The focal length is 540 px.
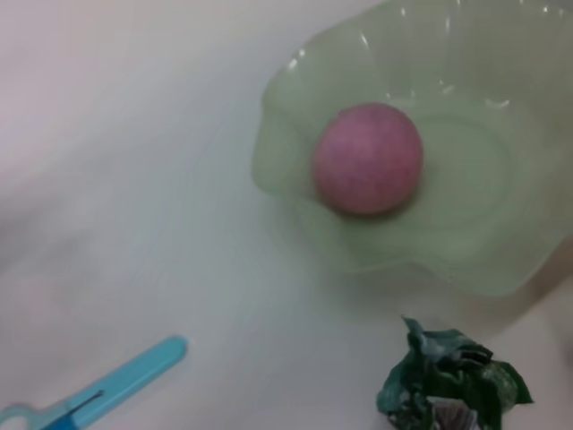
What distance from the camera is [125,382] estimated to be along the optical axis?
0.983 ft

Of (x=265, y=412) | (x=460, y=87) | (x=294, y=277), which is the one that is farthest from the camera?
(x=460, y=87)

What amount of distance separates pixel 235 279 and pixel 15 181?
8.28 inches

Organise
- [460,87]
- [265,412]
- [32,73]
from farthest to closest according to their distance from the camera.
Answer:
1. [32,73]
2. [460,87]
3. [265,412]

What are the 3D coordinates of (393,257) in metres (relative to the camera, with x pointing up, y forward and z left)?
(-0.024, 0.315, -0.059)

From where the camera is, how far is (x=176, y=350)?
1.005ft

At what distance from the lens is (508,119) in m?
0.353

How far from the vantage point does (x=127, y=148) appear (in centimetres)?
41.8

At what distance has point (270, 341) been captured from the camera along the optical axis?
0.303 metres

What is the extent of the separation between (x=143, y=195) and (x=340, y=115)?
6.19 inches

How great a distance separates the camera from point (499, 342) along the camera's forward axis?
27.7cm

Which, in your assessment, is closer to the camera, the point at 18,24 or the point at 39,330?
the point at 39,330

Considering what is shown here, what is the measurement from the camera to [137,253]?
35.7 centimetres

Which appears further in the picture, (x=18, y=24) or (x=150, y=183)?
(x=18, y=24)

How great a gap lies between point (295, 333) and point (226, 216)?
0.323ft

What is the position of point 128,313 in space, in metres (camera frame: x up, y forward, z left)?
(-0.059, 0.332, 0.100)

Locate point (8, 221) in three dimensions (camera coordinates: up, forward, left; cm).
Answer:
(-0.4, 39.7, 20.6)

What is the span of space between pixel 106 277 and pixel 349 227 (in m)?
0.159

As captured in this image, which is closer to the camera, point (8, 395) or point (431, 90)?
point (8, 395)

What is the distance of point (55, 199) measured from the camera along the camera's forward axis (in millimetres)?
401

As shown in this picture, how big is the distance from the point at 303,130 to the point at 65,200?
0.185 metres

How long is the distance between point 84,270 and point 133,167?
0.088m

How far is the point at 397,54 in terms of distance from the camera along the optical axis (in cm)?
37.2
